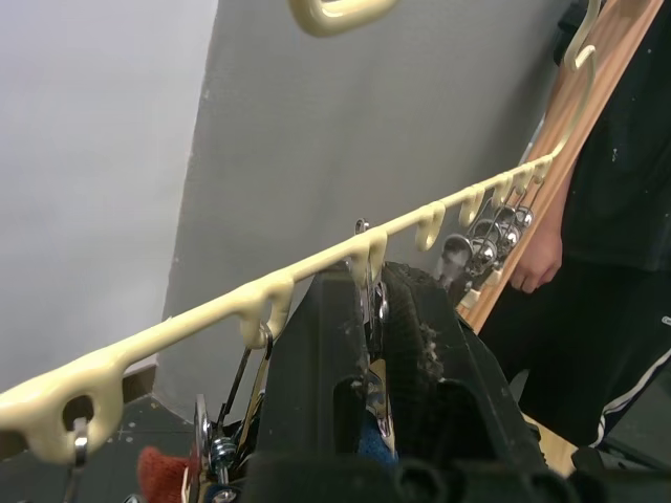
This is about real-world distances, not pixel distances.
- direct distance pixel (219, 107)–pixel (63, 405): 89.9 centimetres
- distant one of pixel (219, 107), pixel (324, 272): pixel (219, 107)
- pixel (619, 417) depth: 79.7 centimetres
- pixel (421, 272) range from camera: 8.9 centimetres
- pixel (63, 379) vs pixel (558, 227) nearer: pixel (63, 379)
